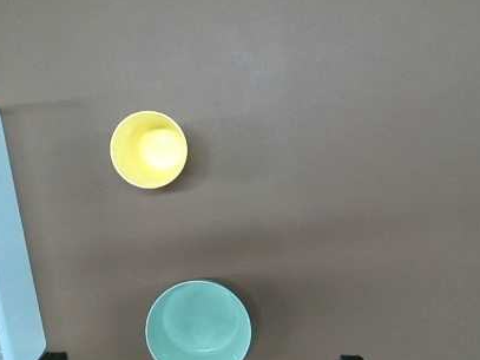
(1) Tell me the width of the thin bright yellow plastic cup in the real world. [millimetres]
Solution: ~83 mm.
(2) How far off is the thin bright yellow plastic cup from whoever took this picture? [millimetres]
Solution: ~530 mm.
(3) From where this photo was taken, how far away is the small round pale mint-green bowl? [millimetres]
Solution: ~560 mm.
